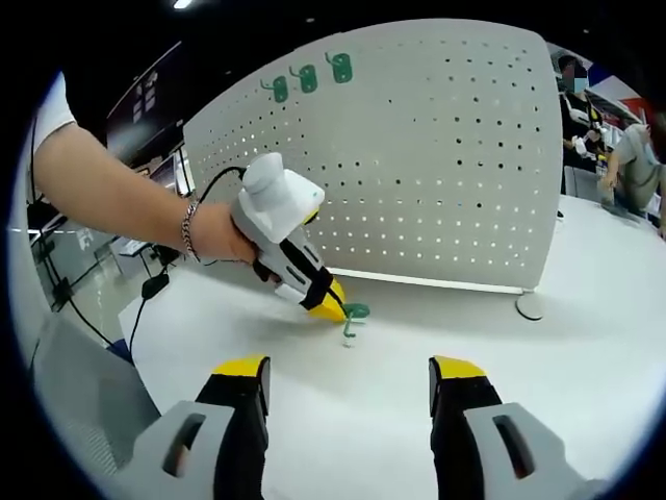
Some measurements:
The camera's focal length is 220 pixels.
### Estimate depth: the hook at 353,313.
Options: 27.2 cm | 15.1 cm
27.2 cm

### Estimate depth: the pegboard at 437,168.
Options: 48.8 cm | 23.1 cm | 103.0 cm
23.1 cm

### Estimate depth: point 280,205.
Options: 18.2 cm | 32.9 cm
18.2 cm

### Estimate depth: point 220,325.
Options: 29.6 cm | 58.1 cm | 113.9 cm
29.6 cm

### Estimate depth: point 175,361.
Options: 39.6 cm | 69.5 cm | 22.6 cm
22.6 cm

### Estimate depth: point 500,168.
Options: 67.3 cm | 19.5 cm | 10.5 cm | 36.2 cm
19.5 cm

